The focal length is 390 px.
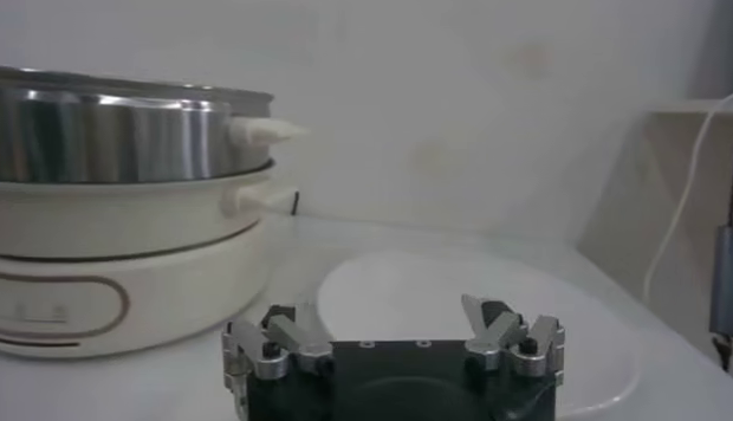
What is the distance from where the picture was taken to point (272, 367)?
5.57 inches

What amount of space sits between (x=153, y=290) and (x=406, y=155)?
1.652 feet

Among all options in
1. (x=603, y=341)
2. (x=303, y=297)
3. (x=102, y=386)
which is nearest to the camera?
(x=102, y=386)

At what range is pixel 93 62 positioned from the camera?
2.450ft

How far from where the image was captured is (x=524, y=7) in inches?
25.64

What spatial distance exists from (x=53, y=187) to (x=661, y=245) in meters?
0.836

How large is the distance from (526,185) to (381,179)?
26.8 centimetres

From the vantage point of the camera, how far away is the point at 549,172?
0.705m

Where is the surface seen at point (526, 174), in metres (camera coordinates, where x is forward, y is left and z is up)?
(0.710, -0.293, 0.066)

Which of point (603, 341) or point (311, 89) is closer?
point (603, 341)

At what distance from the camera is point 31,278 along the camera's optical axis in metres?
0.282

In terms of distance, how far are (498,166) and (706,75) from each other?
0.364 meters

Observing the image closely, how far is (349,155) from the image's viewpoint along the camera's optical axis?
0.730m

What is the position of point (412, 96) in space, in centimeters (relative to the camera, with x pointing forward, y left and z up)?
(70.0, -8.2, 20.4)

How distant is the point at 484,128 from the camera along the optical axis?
2.289ft

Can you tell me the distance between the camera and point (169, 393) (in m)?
0.290

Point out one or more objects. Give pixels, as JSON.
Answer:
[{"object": "flat white plate", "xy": [454, 303]}]

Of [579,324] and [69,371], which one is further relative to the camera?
[579,324]
